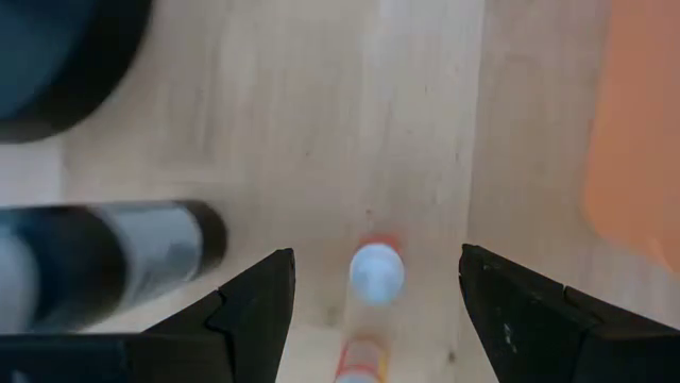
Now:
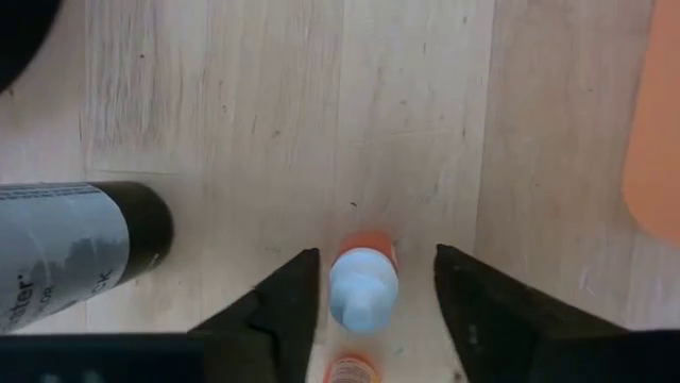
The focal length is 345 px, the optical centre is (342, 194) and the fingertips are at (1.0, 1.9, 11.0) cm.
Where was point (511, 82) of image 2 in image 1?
[493, 118]
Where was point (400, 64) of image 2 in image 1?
[406, 101]
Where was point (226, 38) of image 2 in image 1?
[269, 80]
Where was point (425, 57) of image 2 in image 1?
[426, 96]
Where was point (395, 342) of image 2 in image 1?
[401, 325]
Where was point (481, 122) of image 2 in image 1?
[471, 149]
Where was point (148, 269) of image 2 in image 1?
[213, 267]
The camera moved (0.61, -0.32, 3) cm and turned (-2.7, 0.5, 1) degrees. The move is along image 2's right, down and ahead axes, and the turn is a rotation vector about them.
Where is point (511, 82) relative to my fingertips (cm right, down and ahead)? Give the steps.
Match in image 1: (493, 118)
Lens distortion: small
Corrected for the turn = (493, 118) rotated by (2.7, -0.5, -1) degrees = (490, 98)
Shift in x = 490 - 511 = -21 px
Pixels from centre = 490 - 342 = 148 px
Depth = (focal length * move right - pixels from centre * move ahead) / shift = (345 * 0.61 - 148 * 3) / (-21) = (210.45 - 444) / (-21) = -233.55 / (-21) = 11.1 cm
Right of the camera = (x - centre x) * depth / focal length = (511 - 342) * 11.1 / 345 = 5.4 cm
Down from the camera = (y - centre y) * depth / focal length = (82 - 194) * 11.1 / 345 = -3.6 cm
Offset = (right, down, depth) - fingertips = (5.4, -3.6, 11.1) - (1.0, 1.9, 11.0) = (4.4, -5.5, 0.1) cm
If I closed now, would that point be between the fingertips? no
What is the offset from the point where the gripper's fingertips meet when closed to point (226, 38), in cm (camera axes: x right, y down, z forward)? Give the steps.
Match in image 1: (269, 80)
Lens distortion: small
Corrected for the turn = (269, 80) rotated by (2.7, -0.5, -1) degrees = (262, 63)
Shift in x = 262 - 226 = 36 px
Pixels from centre = 262 - 342 = -80 px
Depth = (focal length * move right - pixels from centre * move ahead) / shift = (345 * 0.61 - (-80) * 3) / 36 = (210.45 - (-240)) / 36 = 450.45 / 36 = 12.5 cm
Right of the camera = (x - centre x) * depth / focal length = (226 - 342) * 12.5 / 345 = -4.2 cm
Down from the camera = (y - centre y) * depth / focal length = (38 - 194) * 12.5 / 345 = -5.7 cm
Offset = (right, down, depth) - fingertips = (-4.2, -5.7, 12.5) - (1.0, 1.9, 11.0) = (-5.2, -7.6, 1.5) cm
If I closed now, would that point be between the fingertips? no
